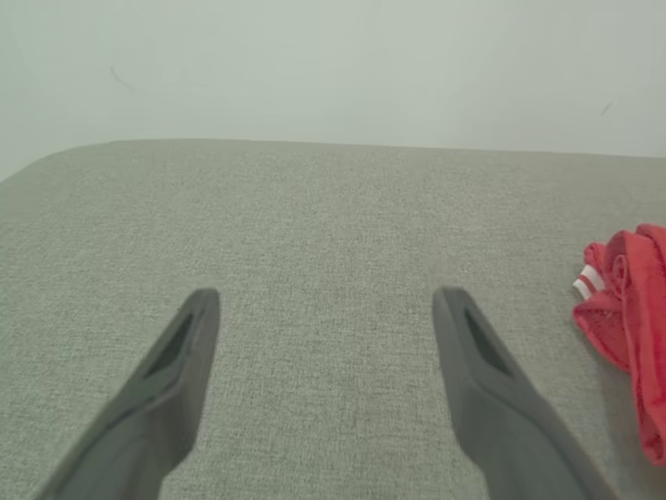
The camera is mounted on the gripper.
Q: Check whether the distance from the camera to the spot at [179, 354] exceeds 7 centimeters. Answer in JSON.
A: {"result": true}
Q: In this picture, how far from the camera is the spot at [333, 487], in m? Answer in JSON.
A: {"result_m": 0.201}
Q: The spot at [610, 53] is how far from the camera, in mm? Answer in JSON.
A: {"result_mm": 630}
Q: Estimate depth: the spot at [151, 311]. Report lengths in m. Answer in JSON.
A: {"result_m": 0.281}
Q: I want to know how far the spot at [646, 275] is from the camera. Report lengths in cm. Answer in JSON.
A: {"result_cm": 24.4}
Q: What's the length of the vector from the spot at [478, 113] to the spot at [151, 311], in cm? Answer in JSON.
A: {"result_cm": 52.1}
